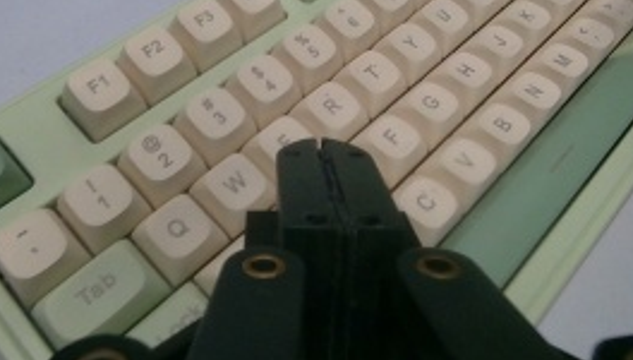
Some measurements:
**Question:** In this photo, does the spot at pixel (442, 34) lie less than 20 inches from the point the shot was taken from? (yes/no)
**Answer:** Yes

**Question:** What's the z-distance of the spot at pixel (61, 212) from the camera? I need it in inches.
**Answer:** 5.0 inches

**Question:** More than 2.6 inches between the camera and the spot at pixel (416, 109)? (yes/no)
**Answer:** Yes

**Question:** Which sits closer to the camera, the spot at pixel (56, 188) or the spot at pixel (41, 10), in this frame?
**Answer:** The spot at pixel (56, 188)

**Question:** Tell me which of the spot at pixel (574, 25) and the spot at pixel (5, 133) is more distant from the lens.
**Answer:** The spot at pixel (574, 25)

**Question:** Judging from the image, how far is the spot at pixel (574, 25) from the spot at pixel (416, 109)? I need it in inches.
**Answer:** 2.9 inches

